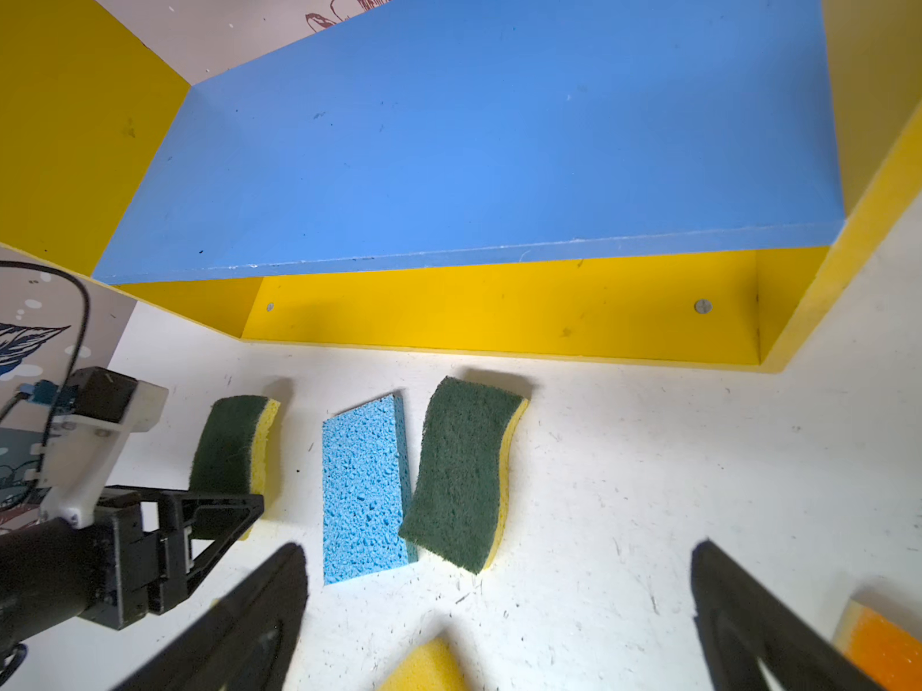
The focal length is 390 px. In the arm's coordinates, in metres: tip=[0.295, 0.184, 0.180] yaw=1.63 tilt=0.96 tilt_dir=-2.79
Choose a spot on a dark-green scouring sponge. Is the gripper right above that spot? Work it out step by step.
Dark-green scouring sponge: at (460, 500)
Spot straight below the gripper: (604, 548)
Offset right in the picture ≈ -0.089 m
Offset up in the picture ≈ 0.026 m
Picture right, in the arm's axes = (cos(yaw), sin(yaw)) = (cos(1.63), sin(1.63)) = (-0.059, 0.998)
Picture up, in the arm's axes = (-sin(yaw), cos(yaw)) = (-0.998, -0.059)
Move = offset right × picture right + offset up × picture up = -0.089 × (-0.059, 0.998) + 0.026 × (-0.998, -0.059) = (-0.021, -0.090) m
New position = tip + move = (0.295, 0.184) + (-0.021, -0.090) = (0.274, 0.094) m
Length of the move = √((-0.021)² + (-0.090)²) = 0.092 m
Lined up (within 0.02 m)? 0.092 ≥ 0.02, so no
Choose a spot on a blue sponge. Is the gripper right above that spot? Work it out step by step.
Blue sponge: at (364, 435)
Spot straight below the gripper: (604, 548)
Offset right in the picture ≈ -0.184 m
Offset up in the picture ≈ 0.075 m
Picture right, in the arm's axes = (cos(yaw), sin(yaw)) = (cos(1.63), sin(1.63)) = (-0.059, 0.998)
Picture up, in the arm's axes = (-sin(yaw), cos(yaw)) = (-0.998, -0.059)
Move = offset right × picture right + offset up × picture up = -0.184 × (-0.059, 0.998) + 0.075 × (-0.998, -0.059) = (-0.064, -0.188) m
New position = tip + move = (0.295, 0.184) + (-0.064, -0.188) = (0.231, -0.004) m
Length of the move = √((-0.064)² + (-0.188)²) = 0.199 m
Lined up (within 0.02 m)? 0.199 ≥ 0.02, so no
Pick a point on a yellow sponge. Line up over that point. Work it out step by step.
Yellow sponge: at (429, 668)
Spot straight below the gripper: (604, 548)
Offset right in the picture ≈ -0.105 m
Offset up in the picture ≈ -0.061 m
Picture right, in the arm's axes = (cos(yaw), sin(yaw)) = (cos(1.63), sin(1.63)) = (-0.059, 0.998)
Picture up, in the arm's axes = (-sin(yaw), cos(yaw)) = (-0.998, -0.059)
Move = offset right × picture right + offset up × picture up = -0.105 × (-0.059, 0.998) + (-0.061) × (-0.998, -0.059) = (0.067, -0.101) m
New position = tip + move = (0.295, 0.184) + (0.067, -0.101) = (0.362, 0.083) m
Length of the move = √(0.067² + (-0.101)²) = 0.121 m
Lined up already (within 0.02 m)? 0.121 ≥ 0.02, so no
